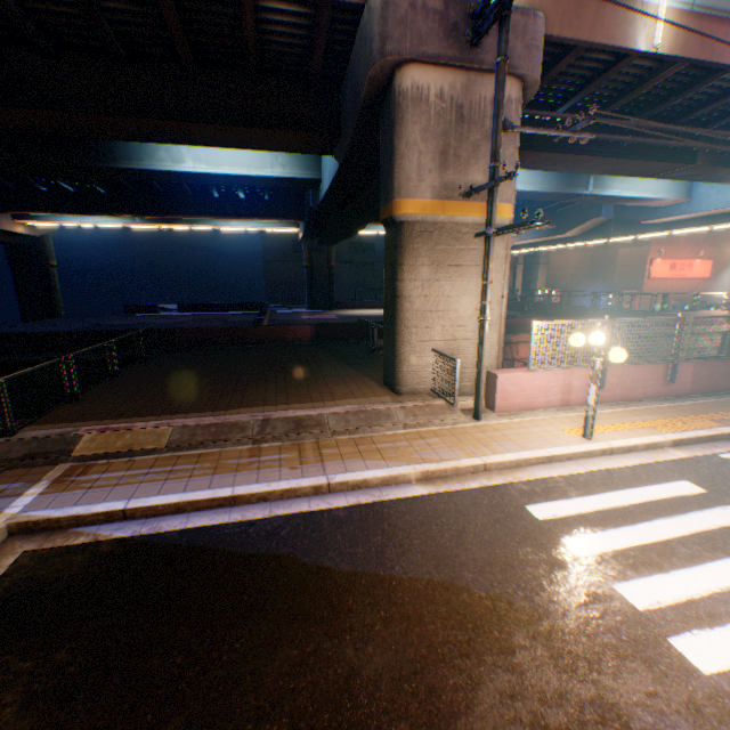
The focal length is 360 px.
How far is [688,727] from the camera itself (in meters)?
2.85

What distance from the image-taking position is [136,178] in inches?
658

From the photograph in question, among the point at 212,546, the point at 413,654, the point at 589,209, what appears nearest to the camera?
the point at 413,654

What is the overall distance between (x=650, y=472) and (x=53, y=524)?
967 centimetres

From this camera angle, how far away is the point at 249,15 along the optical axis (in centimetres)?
856

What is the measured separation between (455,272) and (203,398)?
24.3 feet

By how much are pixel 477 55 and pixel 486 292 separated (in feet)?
18.1

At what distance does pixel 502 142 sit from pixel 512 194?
125cm

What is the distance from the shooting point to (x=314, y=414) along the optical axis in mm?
8344

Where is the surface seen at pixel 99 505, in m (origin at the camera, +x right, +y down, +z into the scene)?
(-3.89, 2.07, 5.35)

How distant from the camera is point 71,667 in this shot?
3.31 meters

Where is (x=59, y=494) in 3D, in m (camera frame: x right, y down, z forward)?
(-4.72, 2.00, 5.64)

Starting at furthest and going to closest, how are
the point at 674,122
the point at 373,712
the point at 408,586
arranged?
the point at 674,122 > the point at 408,586 > the point at 373,712

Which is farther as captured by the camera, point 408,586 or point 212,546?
point 212,546

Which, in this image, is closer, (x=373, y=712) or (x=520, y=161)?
(x=373, y=712)

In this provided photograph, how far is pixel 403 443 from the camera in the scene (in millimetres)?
7379

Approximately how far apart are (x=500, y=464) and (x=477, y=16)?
8.96 metres

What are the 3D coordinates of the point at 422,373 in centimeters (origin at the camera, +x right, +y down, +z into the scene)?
(156, 23, 989)

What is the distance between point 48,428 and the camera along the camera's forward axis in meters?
7.76

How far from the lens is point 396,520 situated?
5320 mm

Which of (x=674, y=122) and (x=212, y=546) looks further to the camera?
(x=674, y=122)

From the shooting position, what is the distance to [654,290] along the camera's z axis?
3219cm

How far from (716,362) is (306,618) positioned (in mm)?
12578
